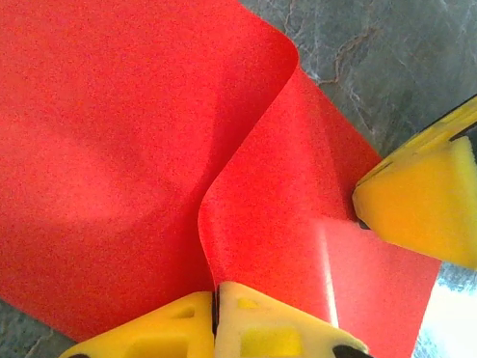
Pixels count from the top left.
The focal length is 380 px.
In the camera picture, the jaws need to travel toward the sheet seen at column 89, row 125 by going up.
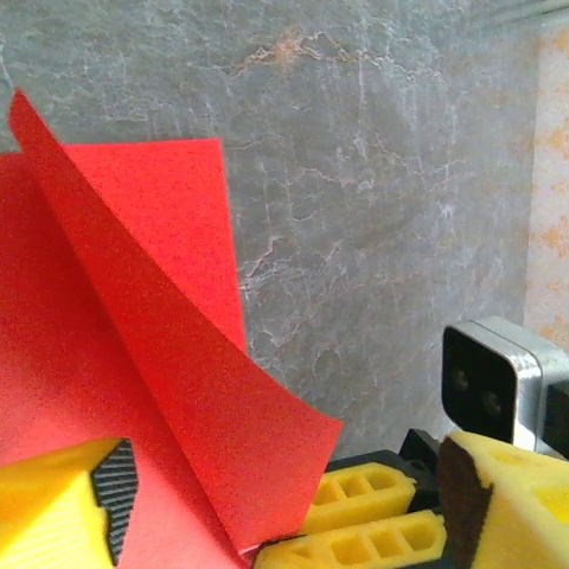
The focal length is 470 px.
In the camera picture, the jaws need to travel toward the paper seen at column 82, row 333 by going up.
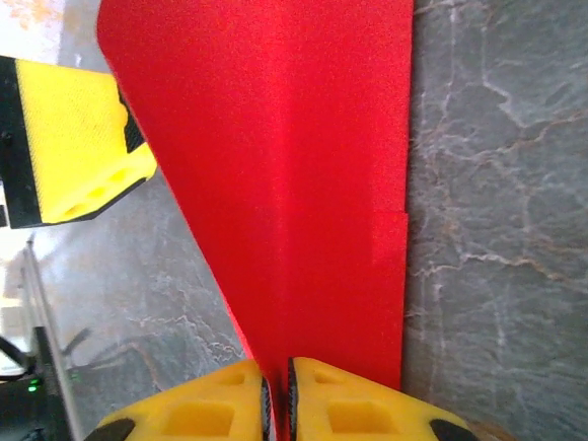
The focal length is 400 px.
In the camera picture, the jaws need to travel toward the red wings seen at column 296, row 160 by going up.
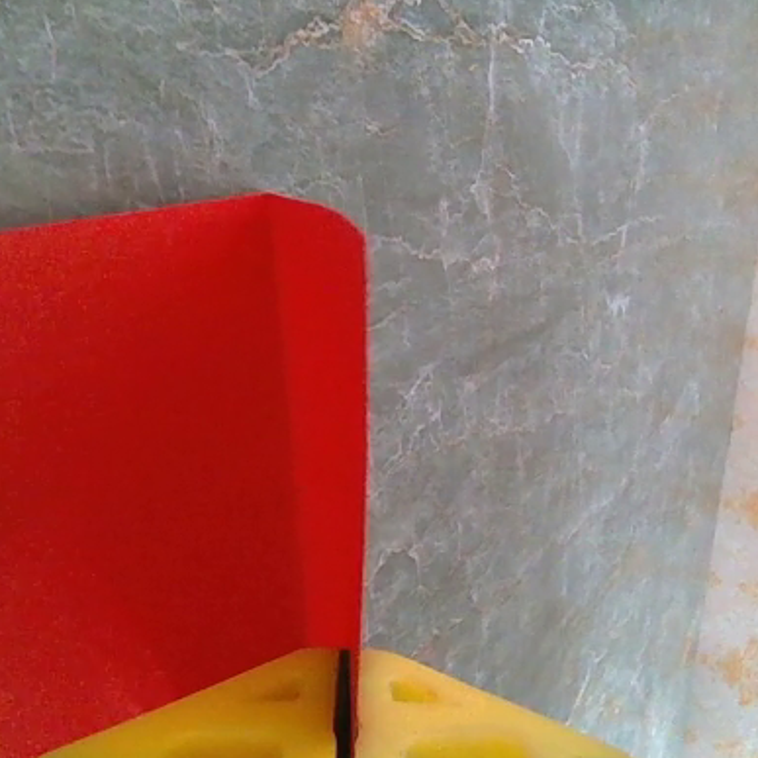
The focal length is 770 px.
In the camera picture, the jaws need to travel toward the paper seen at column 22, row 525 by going up.
